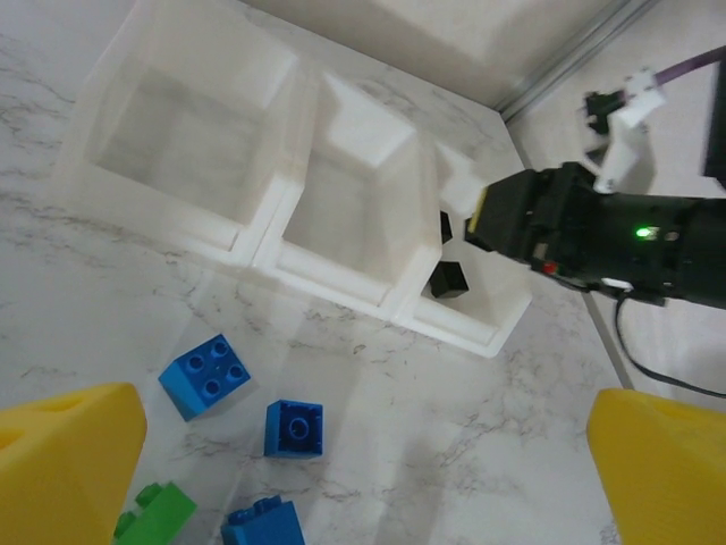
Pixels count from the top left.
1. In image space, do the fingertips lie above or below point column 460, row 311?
below
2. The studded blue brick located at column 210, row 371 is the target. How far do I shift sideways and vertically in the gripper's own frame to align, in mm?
left by 86, then down by 96
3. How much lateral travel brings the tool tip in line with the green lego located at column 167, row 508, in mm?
left by 95
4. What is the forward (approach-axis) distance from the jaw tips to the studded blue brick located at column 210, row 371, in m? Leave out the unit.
0.11
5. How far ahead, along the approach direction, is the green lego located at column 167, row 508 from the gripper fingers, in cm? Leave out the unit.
6
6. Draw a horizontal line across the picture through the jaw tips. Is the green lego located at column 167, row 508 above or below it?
below
